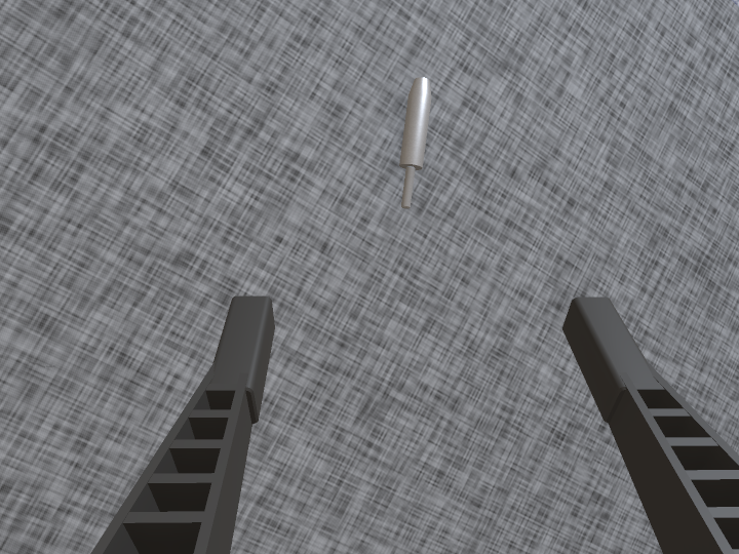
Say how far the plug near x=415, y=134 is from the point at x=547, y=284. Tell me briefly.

~9.7 centimetres

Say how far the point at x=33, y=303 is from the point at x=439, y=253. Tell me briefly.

~16.2 centimetres

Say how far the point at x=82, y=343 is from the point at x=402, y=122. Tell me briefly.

~15.7 centimetres

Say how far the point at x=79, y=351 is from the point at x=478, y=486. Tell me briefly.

~18.0 centimetres

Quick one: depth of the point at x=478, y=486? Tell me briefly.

Depth: 24.1 centimetres.

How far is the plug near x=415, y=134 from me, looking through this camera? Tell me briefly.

Around 22.0 centimetres.

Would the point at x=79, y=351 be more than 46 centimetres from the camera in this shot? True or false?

False.

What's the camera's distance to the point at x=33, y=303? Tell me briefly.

19.0 centimetres from the camera.

